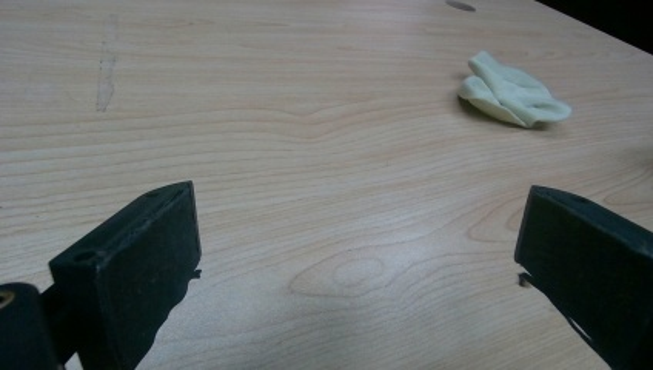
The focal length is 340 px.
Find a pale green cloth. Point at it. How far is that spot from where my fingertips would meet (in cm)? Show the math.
Where the fingertips would meet: at (355, 207), depth ≈ 11.4 cm
Pale green cloth: at (504, 91), depth ≈ 28.9 cm
Ahead = object depth − fingertip depth = 28.9 − 11.4 = 17.5 cm
Right of the fingertips ≈ 14.5 cm
Down from the fingertips ≈ -8.9 cm
Distance = √(ahead² + right² + down²) = √(17.5² + 14.5² + (-8.9)²) = 24.4 cm
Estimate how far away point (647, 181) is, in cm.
24.4
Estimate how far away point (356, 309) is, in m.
0.135
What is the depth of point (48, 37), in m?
0.246
